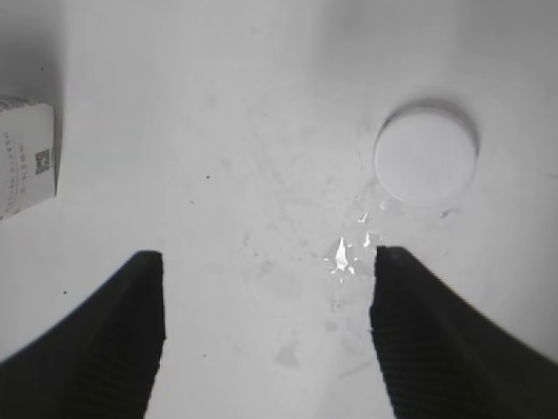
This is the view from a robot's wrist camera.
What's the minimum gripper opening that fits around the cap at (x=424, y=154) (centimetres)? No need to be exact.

4 cm

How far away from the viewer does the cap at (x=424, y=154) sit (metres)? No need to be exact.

0.21 m

